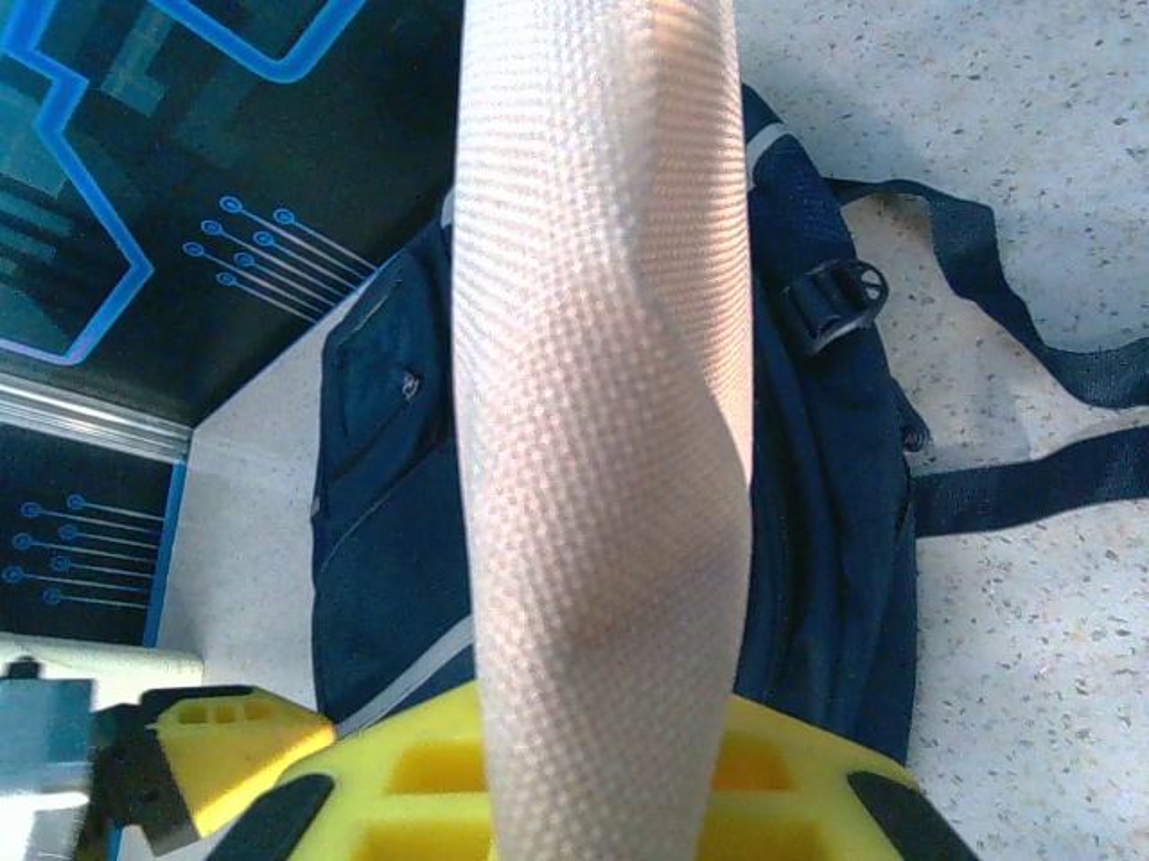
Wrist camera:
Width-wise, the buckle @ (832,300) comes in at 4.1 cm.
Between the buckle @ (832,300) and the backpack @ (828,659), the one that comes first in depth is the backpack.
